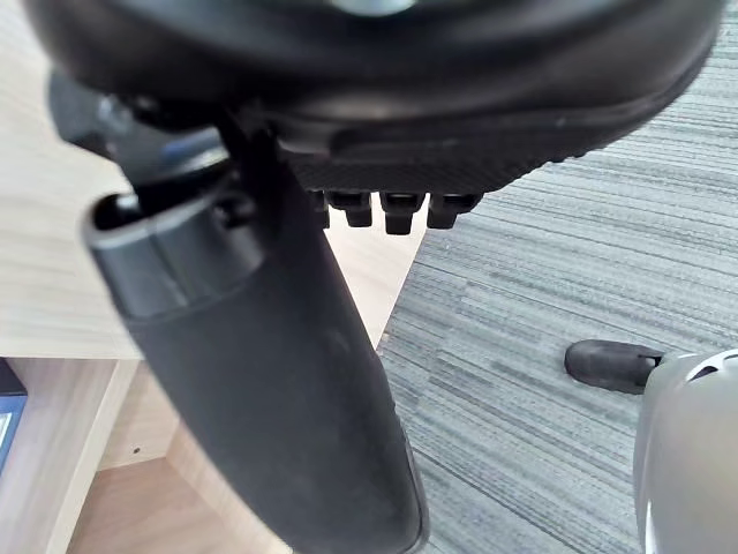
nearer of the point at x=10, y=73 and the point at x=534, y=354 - The point at x=10, y=73.
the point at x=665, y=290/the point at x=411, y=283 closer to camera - The point at x=665, y=290.
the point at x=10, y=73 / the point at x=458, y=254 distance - 23.5 inches.
